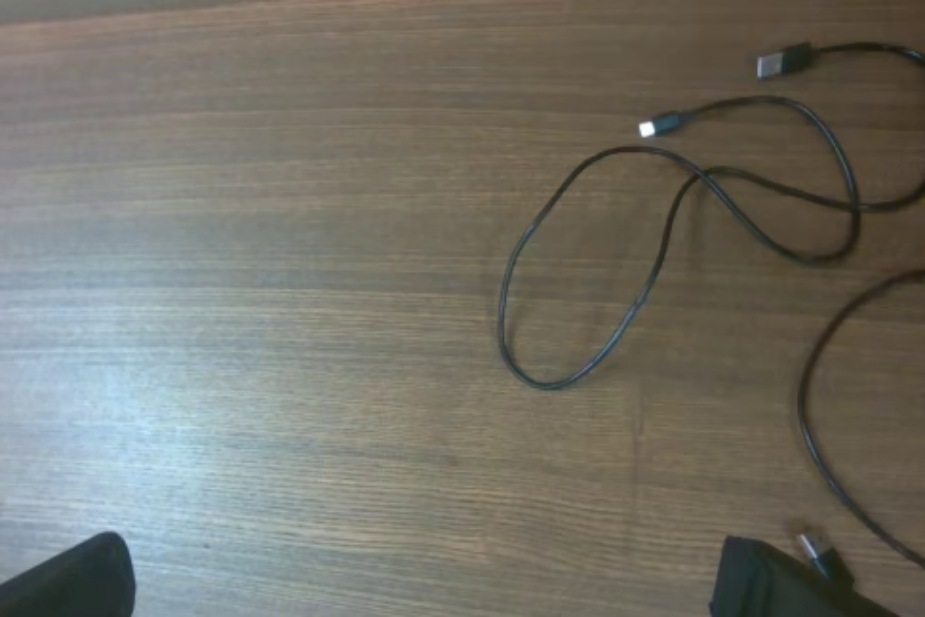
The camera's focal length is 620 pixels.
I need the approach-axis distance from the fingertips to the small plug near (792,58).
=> approx. 34 cm
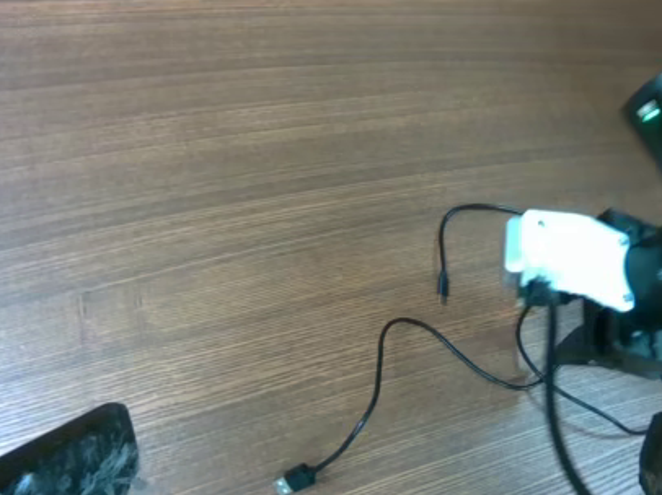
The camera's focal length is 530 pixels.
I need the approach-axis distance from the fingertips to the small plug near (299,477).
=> approx. 18 cm
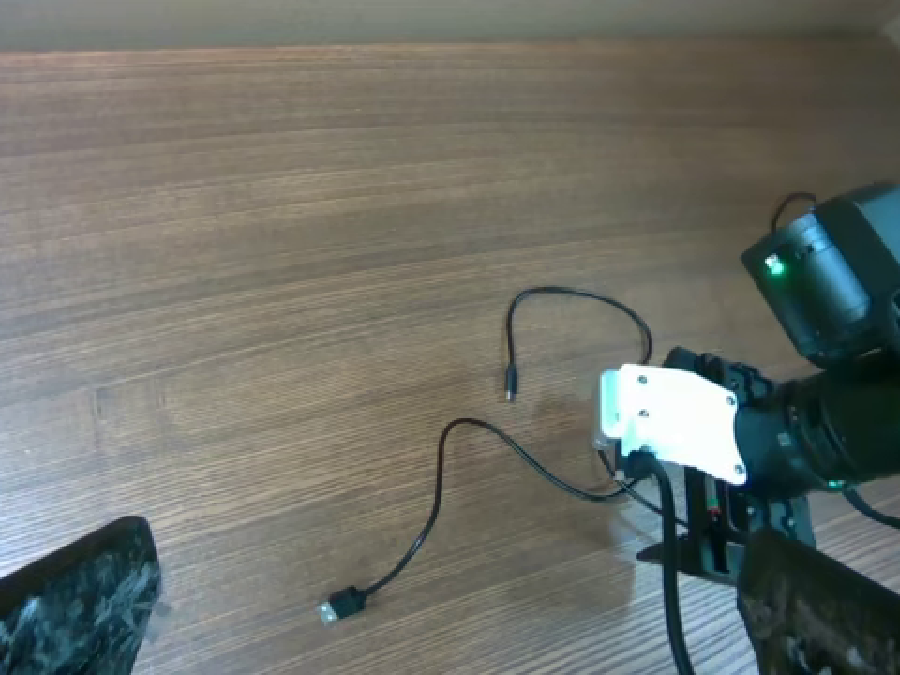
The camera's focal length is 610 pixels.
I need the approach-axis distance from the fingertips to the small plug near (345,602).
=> approx. 18 cm
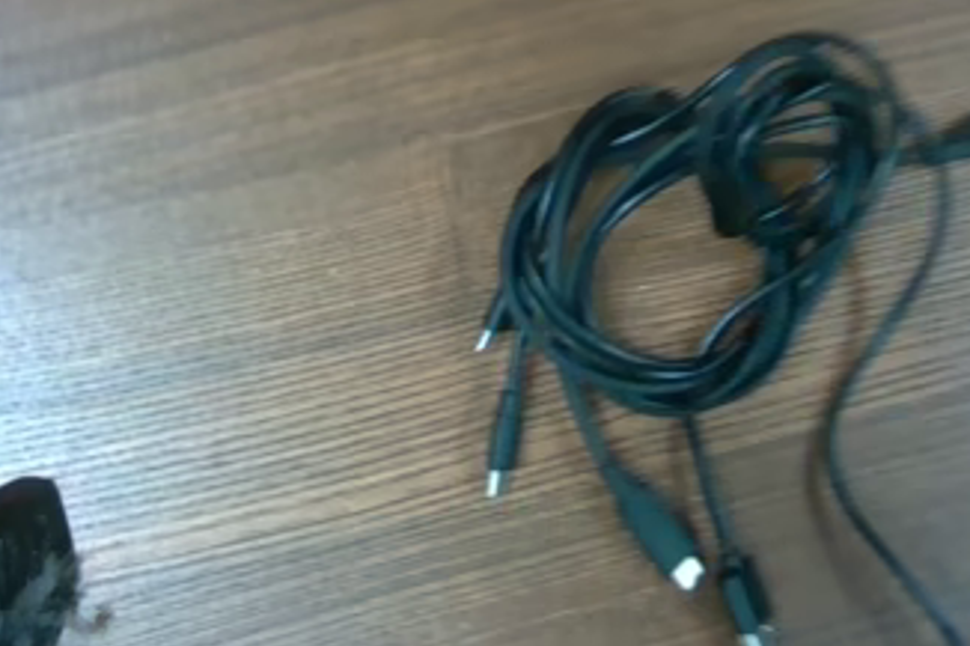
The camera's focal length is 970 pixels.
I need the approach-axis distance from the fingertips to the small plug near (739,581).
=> approx. 12 cm
